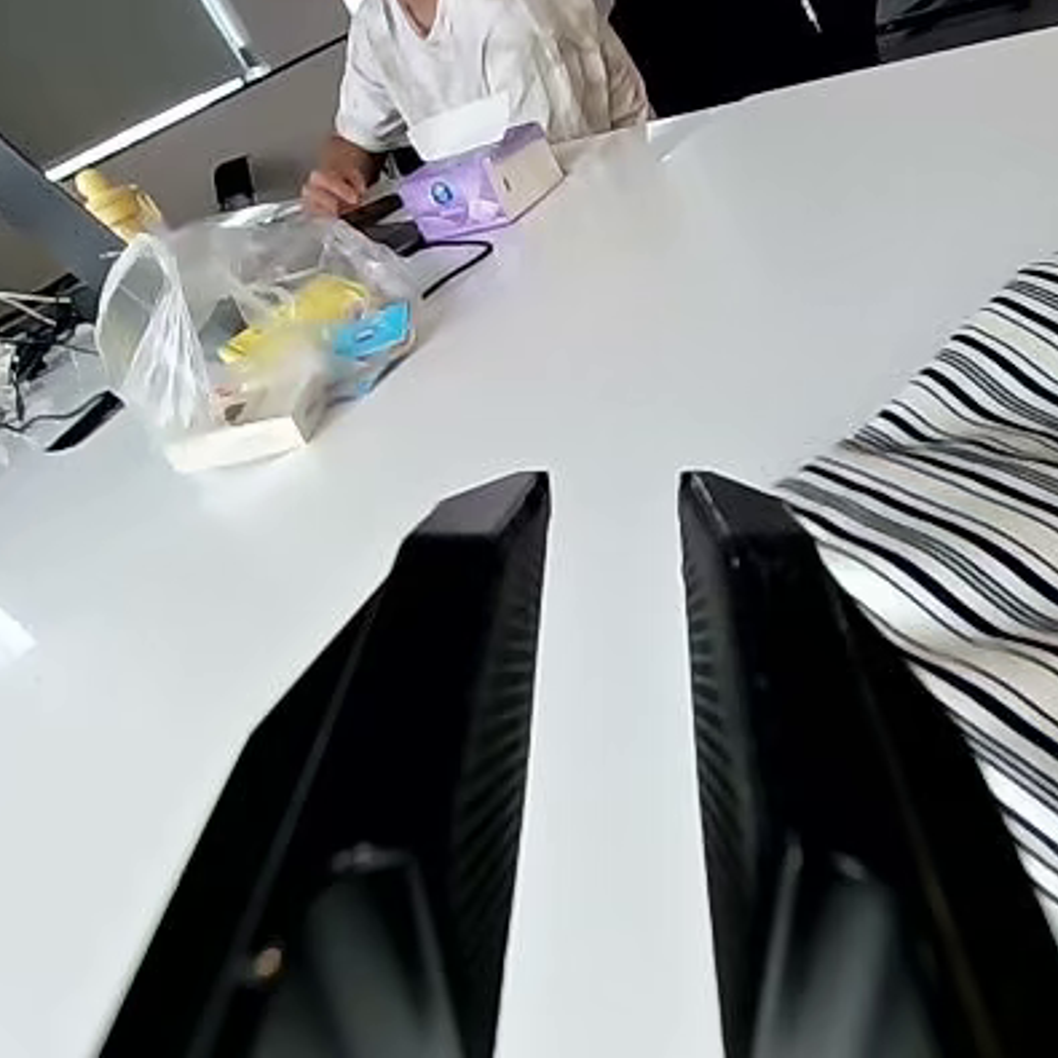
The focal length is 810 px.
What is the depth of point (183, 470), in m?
0.521
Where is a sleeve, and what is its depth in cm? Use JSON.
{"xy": [368, 119], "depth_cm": 112.8}
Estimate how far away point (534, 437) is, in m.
0.408
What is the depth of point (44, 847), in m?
0.301
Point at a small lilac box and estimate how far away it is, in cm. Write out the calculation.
Location: (480, 188)
Edge pixels: (412, 218), (552, 156)
Apparent size = √((552 - 412)² + (218 - 156)²) = 153 px
Real size ≈ 15.4 cm
Depth = focal length × real size / apparent size = 810 × 15.4 / 153 = 81.5 cm
